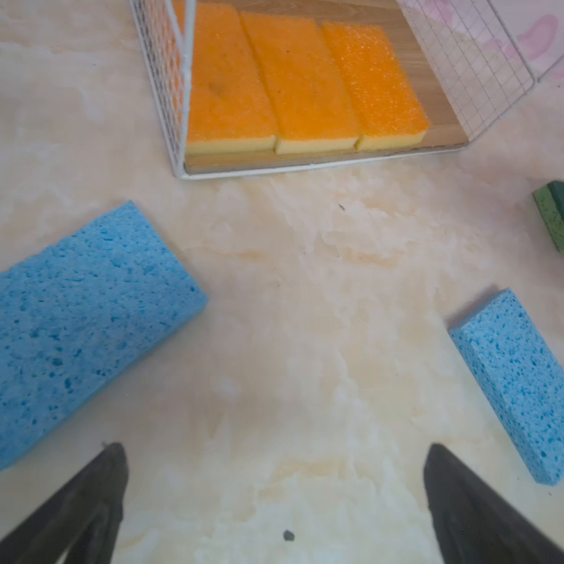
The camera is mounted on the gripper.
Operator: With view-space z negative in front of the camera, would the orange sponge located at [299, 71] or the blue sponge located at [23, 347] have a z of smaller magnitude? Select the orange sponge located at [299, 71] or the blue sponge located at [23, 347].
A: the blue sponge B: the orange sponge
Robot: A
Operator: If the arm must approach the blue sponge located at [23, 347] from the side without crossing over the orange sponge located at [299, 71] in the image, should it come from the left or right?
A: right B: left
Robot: B
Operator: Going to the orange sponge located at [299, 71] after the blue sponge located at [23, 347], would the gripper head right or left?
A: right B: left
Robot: A
